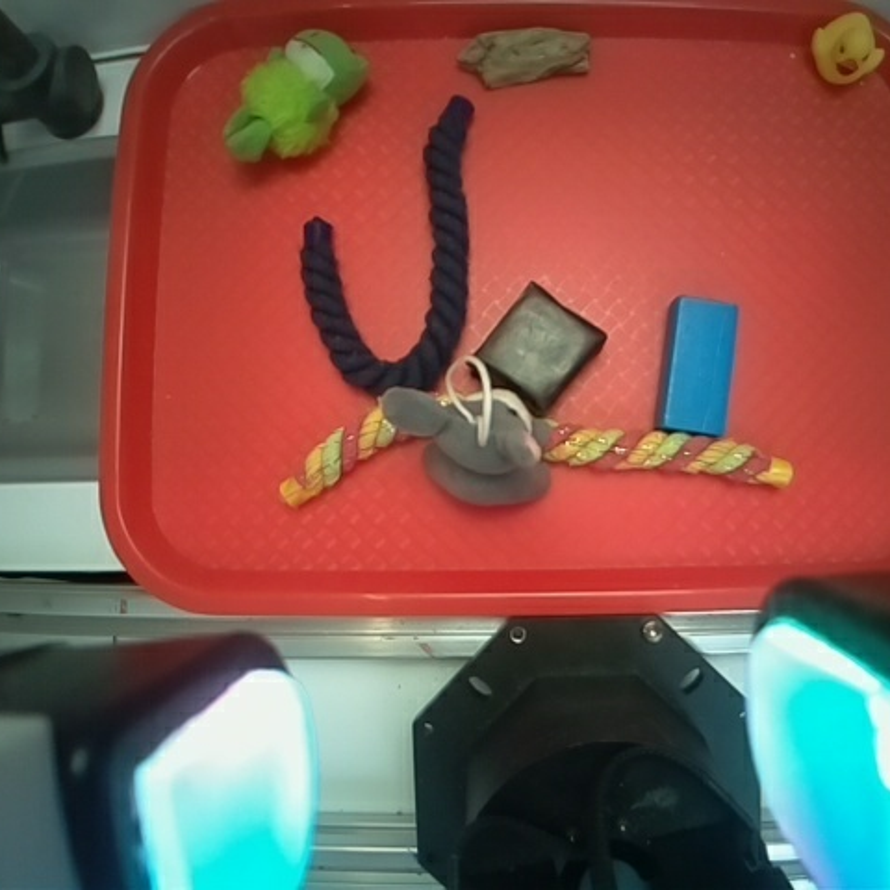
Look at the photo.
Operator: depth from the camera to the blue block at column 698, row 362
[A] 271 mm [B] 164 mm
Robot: A
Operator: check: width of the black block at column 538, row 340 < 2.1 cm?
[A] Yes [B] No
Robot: B
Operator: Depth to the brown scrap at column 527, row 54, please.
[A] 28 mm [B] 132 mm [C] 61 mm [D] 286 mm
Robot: D
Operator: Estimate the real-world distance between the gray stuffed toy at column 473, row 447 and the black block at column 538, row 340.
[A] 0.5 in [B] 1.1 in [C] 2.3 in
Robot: C
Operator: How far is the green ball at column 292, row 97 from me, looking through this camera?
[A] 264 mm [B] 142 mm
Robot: A
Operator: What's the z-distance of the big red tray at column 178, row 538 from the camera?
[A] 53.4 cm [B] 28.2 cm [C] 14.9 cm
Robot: B
